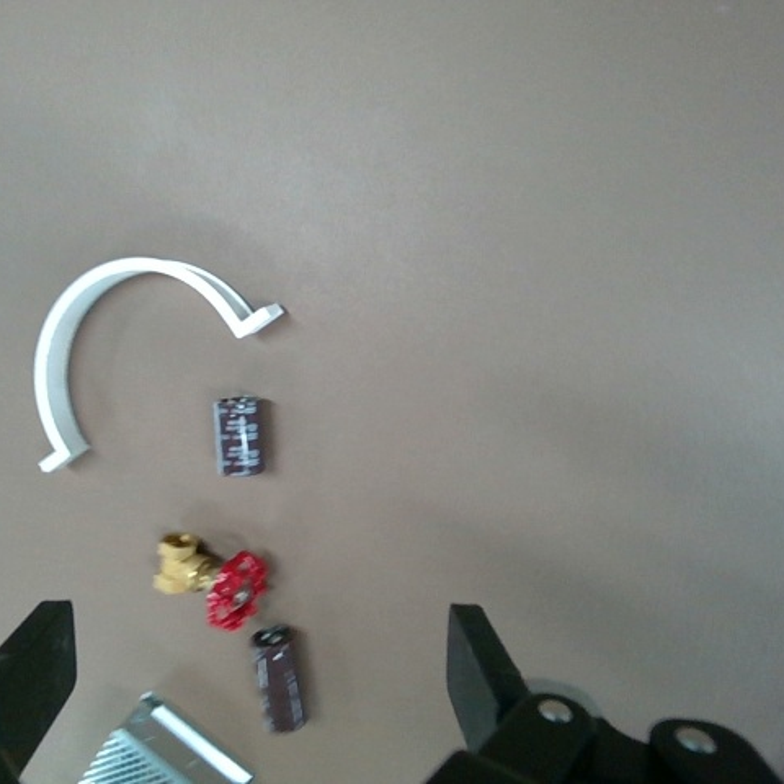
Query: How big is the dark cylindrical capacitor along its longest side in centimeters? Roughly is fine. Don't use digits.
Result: Seven centimetres
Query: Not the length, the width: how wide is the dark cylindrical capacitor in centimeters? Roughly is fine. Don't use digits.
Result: Three centimetres
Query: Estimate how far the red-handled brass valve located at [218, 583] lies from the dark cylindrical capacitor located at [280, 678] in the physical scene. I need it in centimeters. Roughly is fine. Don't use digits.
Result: Eight centimetres
